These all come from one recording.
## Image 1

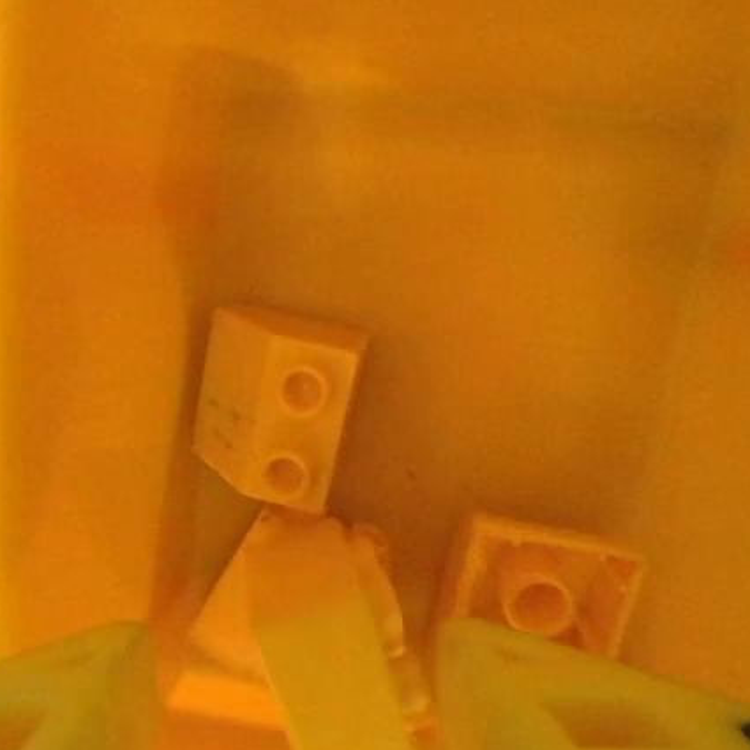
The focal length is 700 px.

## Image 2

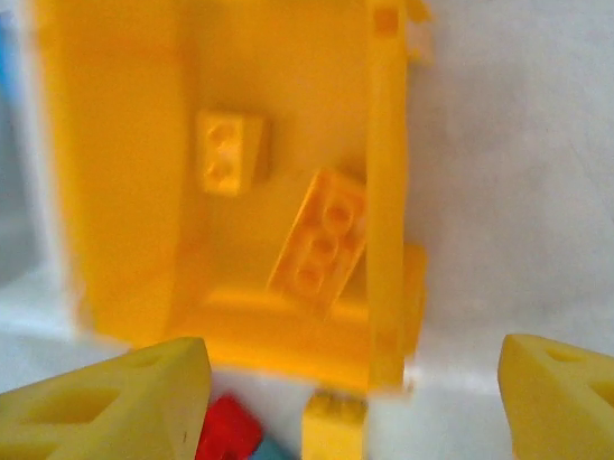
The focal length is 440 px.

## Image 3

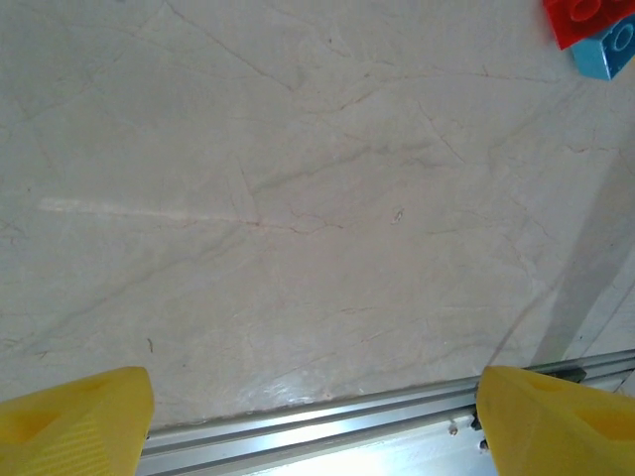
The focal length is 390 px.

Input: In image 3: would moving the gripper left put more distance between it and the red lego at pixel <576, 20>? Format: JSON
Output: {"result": true}
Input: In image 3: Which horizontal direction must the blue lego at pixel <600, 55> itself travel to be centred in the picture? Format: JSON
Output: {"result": "left"}
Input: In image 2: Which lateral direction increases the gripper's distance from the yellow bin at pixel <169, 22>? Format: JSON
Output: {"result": "right"}
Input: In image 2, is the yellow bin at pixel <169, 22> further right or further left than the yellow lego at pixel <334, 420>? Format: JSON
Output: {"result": "left"}
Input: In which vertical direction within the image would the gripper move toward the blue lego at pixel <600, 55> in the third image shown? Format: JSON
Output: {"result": "up"}
